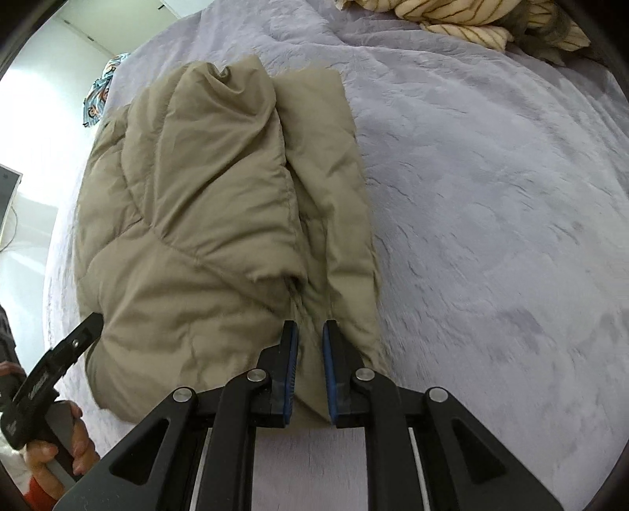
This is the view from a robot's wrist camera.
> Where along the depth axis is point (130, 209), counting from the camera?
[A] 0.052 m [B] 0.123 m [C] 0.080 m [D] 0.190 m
B
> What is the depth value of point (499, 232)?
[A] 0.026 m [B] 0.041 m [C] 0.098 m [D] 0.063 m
C
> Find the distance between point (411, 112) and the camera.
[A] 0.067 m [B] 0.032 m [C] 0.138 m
C
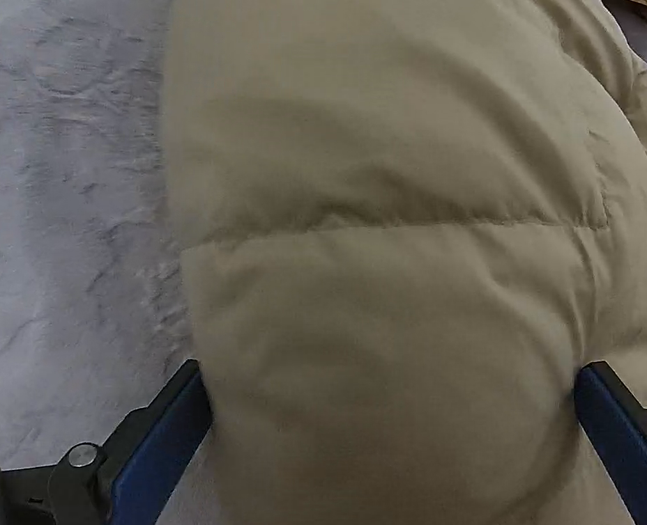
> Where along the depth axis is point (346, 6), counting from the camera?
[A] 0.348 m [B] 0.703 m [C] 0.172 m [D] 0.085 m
D
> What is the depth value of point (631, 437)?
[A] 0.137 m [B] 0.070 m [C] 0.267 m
B
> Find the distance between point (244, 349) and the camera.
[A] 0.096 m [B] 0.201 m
A
